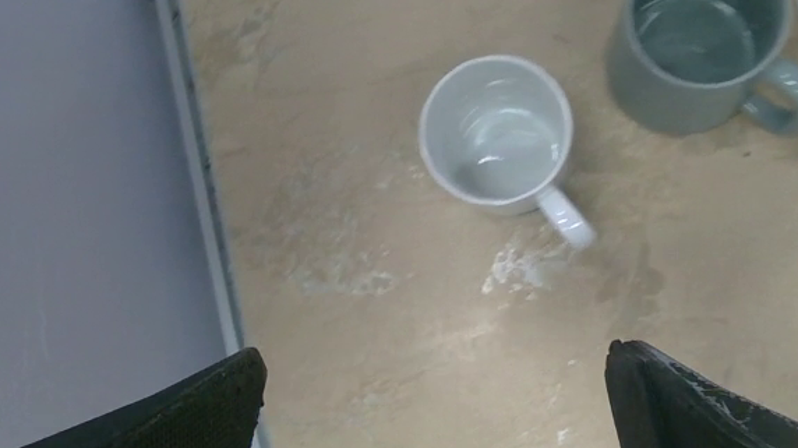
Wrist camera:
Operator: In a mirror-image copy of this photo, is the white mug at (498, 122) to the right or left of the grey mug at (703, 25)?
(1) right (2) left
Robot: 1
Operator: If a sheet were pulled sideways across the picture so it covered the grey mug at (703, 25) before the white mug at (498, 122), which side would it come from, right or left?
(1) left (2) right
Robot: 2
